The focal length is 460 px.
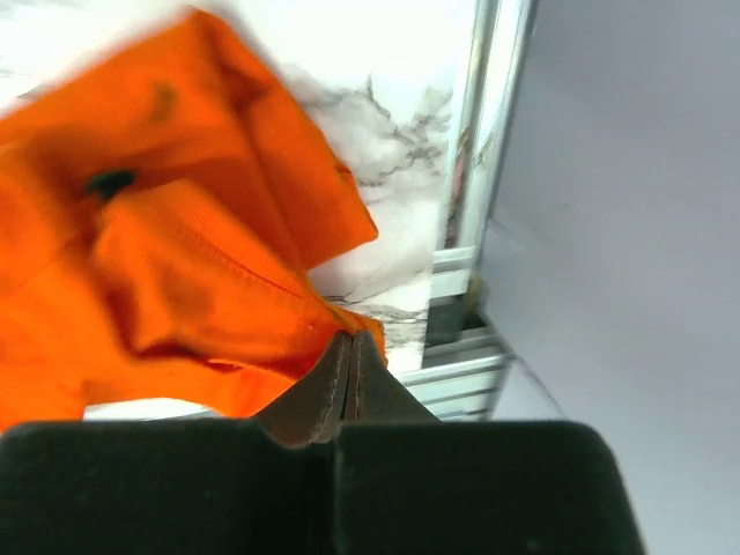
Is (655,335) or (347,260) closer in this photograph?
(655,335)

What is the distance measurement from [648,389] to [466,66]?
0.535ft

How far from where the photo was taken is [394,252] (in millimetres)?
237

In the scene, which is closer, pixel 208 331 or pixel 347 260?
pixel 208 331

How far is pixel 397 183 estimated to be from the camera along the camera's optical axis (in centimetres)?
20.9

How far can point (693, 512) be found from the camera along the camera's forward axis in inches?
7.43

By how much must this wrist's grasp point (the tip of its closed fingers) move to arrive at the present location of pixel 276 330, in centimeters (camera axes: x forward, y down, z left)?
(2.0, -0.1, 3.0)

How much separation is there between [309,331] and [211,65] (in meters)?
0.095

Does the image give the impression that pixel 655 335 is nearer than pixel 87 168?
No

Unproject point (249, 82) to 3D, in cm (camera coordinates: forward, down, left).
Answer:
(15.7, -6.9, 4.3)

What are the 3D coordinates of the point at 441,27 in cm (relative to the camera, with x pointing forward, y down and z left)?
(16.9, -9.5, -2.5)

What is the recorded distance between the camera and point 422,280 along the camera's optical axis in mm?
256

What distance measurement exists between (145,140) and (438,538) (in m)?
0.154

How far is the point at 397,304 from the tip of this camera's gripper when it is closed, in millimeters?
117

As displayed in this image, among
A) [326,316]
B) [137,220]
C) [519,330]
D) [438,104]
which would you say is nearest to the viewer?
[137,220]

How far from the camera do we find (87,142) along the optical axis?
0.143m

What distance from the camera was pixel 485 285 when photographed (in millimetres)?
328

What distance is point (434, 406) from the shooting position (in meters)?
0.350

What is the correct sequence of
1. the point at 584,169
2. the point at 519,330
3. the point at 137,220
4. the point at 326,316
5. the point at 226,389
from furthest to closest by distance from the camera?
the point at 519,330
the point at 226,389
the point at 584,169
the point at 326,316
the point at 137,220

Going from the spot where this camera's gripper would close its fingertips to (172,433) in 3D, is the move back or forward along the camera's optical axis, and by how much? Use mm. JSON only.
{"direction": "back", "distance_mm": 115}

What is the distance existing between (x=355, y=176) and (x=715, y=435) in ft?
0.579

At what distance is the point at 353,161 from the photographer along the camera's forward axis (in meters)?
0.197

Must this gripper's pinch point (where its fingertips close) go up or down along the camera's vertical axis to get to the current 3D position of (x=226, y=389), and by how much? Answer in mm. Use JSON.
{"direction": "down", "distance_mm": 37}

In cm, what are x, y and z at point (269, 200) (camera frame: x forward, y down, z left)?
(16.3, -2.9, 3.7)

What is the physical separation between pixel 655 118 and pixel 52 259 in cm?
21.2

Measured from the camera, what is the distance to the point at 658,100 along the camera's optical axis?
0.166m

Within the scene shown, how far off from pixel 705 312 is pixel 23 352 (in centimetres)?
24.6
